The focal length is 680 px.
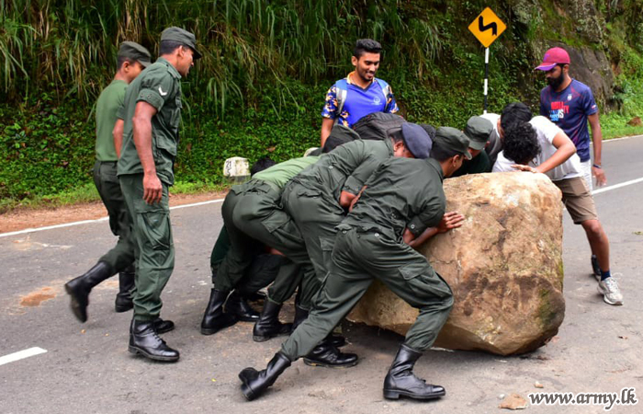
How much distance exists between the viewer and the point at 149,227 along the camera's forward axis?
4059 mm

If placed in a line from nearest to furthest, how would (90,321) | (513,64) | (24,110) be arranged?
(90,321)
(24,110)
(513,64)

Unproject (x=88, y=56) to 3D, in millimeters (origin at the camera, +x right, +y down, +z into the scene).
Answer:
(-3437, -2217, 9969)

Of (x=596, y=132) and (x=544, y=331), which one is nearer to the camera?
(x=544, y=331)

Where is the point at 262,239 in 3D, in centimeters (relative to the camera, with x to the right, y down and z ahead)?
(-37, 20, 418)

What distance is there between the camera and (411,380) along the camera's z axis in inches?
139

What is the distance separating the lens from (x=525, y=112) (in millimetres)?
4668

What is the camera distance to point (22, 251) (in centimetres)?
662

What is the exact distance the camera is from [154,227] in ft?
13.3

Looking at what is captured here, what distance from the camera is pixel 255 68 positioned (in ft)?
37.9

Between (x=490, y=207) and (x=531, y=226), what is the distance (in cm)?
27

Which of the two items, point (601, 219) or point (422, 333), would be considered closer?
point (422, 333)

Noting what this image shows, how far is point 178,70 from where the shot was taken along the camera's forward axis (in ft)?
13.8

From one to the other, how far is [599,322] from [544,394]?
4.32 ft

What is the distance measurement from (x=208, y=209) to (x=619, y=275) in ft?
16.4

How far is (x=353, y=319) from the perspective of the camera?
174 inches

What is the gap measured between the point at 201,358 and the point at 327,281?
98 cm

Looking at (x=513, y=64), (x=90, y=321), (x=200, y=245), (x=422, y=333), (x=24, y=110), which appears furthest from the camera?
(x=513, y=64)

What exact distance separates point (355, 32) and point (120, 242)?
9.46 metres

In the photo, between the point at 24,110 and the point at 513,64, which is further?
the point at 513,64

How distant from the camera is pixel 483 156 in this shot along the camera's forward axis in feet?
15.5

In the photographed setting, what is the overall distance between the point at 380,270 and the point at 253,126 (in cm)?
842

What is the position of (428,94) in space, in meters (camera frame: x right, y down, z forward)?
(2.38, -2.50, 15.01)
